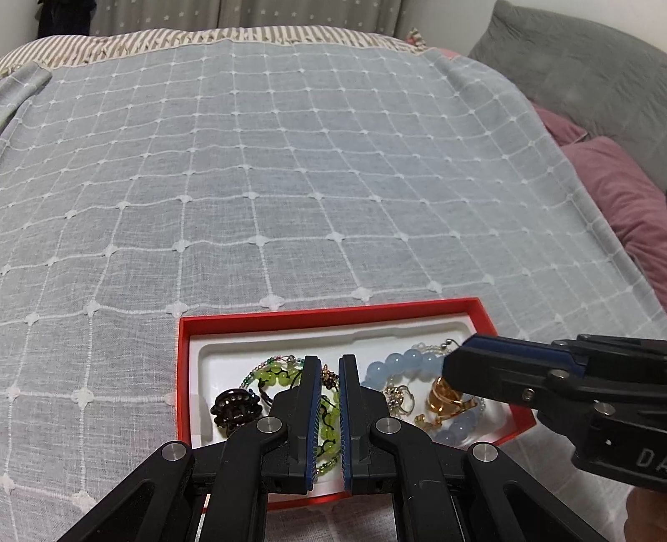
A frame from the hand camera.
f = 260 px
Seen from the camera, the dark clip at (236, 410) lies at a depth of 4.6 in.
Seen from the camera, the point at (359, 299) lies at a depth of 9.5 in.
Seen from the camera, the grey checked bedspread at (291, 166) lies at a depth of 14.7 in.
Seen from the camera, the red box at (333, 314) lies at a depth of 6.3 in.
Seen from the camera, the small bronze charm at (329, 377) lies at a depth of 6.1 in.
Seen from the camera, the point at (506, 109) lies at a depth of 20.2 in.
